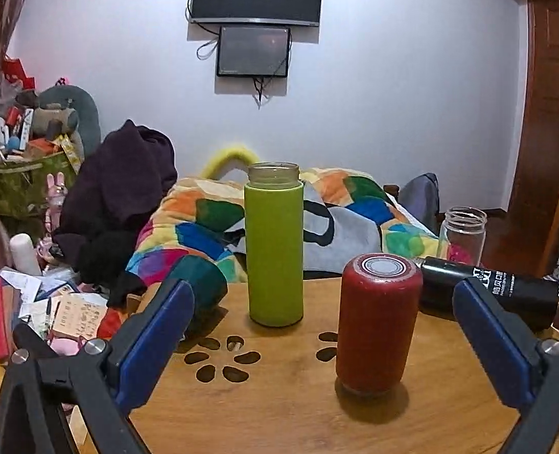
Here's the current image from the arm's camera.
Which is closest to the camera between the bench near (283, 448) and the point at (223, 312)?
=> the bench near (283, 448)
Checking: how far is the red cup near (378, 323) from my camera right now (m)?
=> 0.207 metres
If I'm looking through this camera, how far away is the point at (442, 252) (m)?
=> 0.401 metres
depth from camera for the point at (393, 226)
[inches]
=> 33.5 inches
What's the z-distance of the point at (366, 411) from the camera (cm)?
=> 23.3 centimetres
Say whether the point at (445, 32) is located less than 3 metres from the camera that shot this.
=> yes
